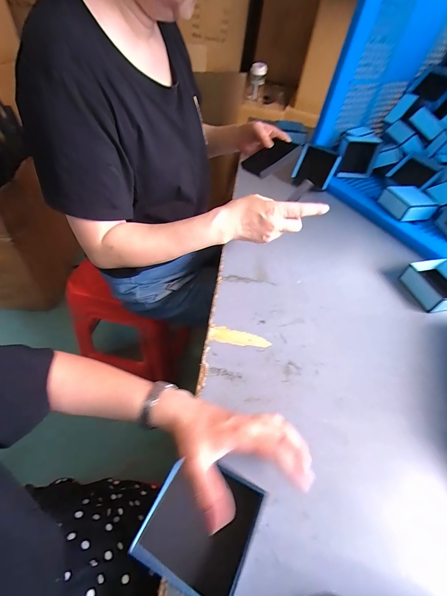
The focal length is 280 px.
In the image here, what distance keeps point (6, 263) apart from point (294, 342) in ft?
3.73

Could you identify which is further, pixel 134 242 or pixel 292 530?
pixel 134 242

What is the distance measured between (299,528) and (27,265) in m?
1.25

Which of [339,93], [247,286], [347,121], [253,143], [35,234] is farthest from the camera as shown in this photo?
[35,234]

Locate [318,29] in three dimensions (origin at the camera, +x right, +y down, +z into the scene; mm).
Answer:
(502, -1428, 1491)

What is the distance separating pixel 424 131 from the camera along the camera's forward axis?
84.3 cm

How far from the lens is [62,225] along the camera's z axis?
1057 mm

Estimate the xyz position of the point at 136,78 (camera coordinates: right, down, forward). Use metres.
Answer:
(-0.121, -0.304, 0.389)

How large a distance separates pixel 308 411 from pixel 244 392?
0.310ft

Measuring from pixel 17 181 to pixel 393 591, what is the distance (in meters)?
1.31

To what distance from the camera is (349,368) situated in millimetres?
452

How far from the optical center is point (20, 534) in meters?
0.21

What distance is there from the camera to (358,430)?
390 mm

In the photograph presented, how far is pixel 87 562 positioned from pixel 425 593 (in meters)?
0.36

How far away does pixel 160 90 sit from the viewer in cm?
44.3

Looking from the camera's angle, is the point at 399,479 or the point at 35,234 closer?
the point at 399,479

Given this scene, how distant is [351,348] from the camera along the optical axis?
47.8 cm

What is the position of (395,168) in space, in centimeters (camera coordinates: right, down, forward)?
(49.4, -37.2, 80.7)

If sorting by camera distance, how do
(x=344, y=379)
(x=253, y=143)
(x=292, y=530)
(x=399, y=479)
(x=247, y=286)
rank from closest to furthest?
(x=292, y=530), (x=399, y=479), (x=344, y=379), (x=247, y=286), (x=253, y=143)

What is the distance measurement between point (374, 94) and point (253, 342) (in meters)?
0.83

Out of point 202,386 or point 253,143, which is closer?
point 202,386

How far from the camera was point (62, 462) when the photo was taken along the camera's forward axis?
55.5 centimetres

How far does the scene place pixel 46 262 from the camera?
1.14 m
